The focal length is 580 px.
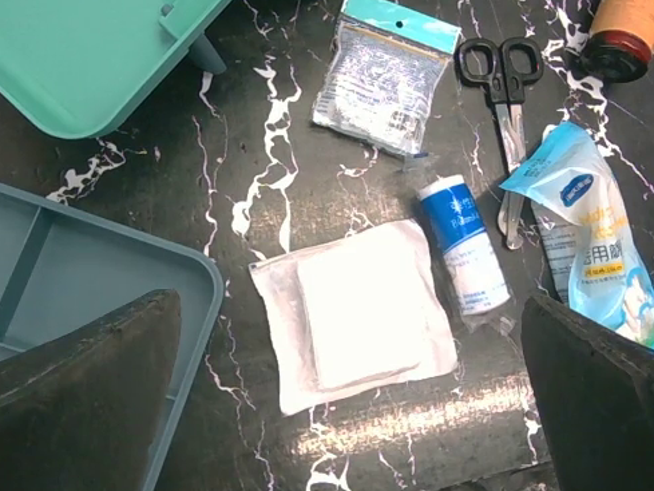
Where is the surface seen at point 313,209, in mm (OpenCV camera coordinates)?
(-8, -23, 361)

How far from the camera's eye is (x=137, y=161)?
352 mm

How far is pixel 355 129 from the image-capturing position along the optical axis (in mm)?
358

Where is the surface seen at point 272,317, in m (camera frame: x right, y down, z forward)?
(-0.032, 0.043, 0.346)

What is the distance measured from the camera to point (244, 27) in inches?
14.60

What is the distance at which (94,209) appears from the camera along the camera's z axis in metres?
0.346

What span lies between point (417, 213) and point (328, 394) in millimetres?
124

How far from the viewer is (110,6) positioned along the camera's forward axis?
0.930 feet

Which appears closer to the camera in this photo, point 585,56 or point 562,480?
point 562,480

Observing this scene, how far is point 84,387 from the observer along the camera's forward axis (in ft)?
0.331

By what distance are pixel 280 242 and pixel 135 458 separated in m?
0.237

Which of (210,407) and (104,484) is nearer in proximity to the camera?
(104,484)

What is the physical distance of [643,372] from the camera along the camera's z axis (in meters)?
0.088

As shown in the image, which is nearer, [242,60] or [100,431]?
[100,431]

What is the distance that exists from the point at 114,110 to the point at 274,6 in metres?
0.161

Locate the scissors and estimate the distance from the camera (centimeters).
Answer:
(503, 86), 38.5 centimeters

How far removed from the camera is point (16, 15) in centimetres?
28.4

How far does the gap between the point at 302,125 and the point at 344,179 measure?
0.143 ft
